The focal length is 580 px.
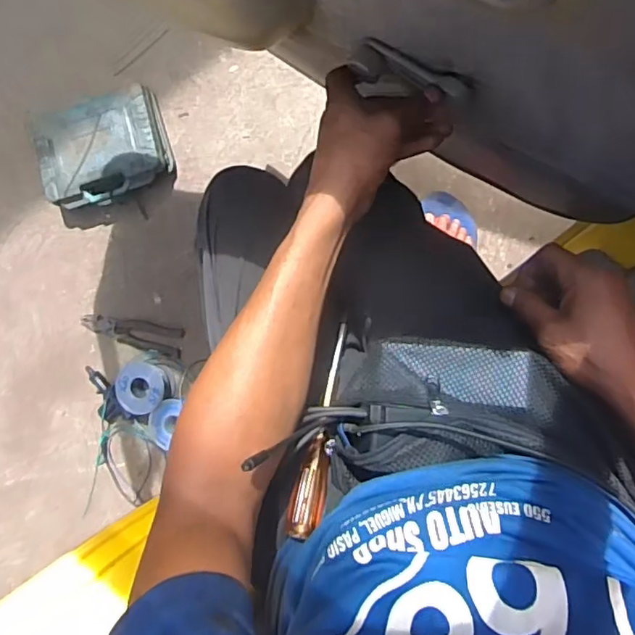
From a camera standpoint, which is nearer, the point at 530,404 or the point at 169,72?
the point at 530,404

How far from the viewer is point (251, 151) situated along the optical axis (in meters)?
1.08

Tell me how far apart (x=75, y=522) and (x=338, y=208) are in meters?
1.01

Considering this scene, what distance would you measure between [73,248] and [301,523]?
88.3 cm

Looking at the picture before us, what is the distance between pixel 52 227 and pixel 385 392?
37.10 inches

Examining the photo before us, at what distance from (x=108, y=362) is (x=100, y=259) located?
206mm

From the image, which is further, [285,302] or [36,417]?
[36,417]

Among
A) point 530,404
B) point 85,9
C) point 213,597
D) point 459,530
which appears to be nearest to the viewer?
point 213,597

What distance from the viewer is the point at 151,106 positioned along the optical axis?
42.57 inches

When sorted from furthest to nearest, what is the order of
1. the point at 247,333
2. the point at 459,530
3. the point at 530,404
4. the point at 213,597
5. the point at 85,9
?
the point at 85,9
the point at 530,404
the point at 247,333
the point at 459,530
the point at 213,597

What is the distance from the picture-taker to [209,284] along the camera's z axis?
610 mm

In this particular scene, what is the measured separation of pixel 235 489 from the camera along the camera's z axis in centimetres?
38.9

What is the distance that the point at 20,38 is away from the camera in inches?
44.88

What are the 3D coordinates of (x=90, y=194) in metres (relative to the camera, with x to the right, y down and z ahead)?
(-0.430, -0.232, 1.094)

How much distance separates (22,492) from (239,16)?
1.08 metres

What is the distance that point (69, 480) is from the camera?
1.17m

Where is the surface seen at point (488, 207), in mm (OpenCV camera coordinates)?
(304, -196, 1030)

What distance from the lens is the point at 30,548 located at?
3.903 feet

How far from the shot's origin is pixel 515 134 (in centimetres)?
49.6

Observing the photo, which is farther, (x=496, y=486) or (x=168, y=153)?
(x=168, y=153)

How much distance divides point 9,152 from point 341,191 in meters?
1.00

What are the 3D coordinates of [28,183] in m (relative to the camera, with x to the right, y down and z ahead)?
(-0.584, -0.270, 1.170)

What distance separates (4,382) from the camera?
1.19 metres
